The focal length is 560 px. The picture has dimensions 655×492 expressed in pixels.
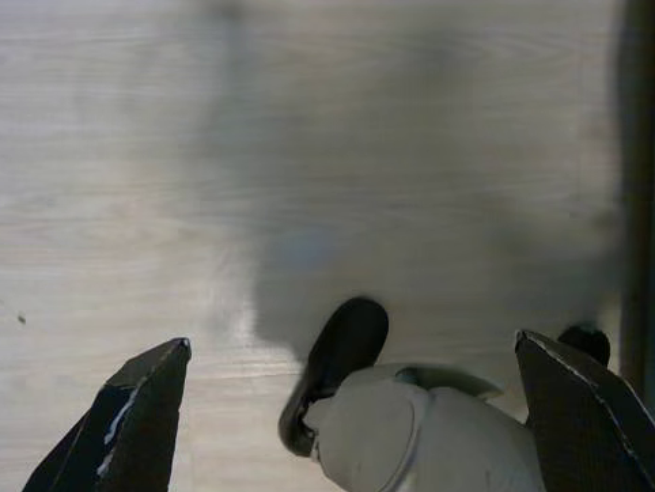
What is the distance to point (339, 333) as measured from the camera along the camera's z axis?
1.937 ft

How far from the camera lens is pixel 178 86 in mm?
615

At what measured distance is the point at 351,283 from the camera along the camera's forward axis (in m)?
0.637

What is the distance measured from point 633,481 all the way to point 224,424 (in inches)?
24.19

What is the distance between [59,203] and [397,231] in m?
0.383

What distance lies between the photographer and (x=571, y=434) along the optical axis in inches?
3.43

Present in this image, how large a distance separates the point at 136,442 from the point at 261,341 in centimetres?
56.2

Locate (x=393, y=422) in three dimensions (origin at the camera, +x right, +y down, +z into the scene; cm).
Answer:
(3.4, 9.3, 28.5)

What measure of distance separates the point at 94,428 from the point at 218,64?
0.597m

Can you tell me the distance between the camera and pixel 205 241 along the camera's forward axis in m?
0.617

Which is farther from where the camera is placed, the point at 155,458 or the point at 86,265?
the point at 86,265

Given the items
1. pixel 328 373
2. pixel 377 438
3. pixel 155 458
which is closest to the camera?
pixel 155 458

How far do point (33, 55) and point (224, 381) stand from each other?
426 mm

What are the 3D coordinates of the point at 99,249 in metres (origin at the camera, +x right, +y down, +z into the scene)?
(-0.255, 0.004, 0.604)

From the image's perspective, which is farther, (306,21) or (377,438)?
(306,21)

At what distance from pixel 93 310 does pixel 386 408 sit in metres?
0.421

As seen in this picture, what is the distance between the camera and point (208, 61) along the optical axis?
0.617 m

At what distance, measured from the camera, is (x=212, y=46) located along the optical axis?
2.026 ft

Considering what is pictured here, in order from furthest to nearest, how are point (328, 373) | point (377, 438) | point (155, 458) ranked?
point (328, 373)
point (377, 438)
point (155, 458)

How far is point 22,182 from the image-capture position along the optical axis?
600mm

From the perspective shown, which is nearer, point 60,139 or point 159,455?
point 159,455

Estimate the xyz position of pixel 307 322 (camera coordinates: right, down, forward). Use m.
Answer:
(-0.024, 0.090, 0.634)

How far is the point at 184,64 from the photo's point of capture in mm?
615
